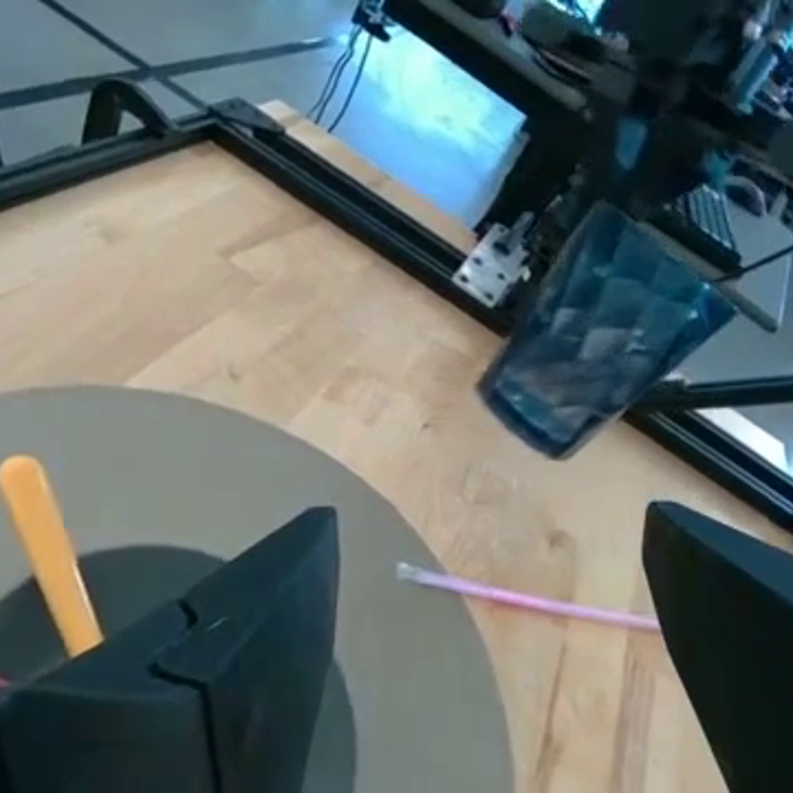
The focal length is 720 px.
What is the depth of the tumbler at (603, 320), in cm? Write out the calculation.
True size ≈ 12.1 cm
Edge pixels: (504, 420), (677, 247)
Apparent size = √((677 − 504)² + (420 − 247)²) = 245 px
Distance = focal length × true size / apparent size = 720 × 12.1 / 245 = 35.6 cm
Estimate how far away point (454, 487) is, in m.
0.533
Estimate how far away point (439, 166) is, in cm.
314.5
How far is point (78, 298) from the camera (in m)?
0.483
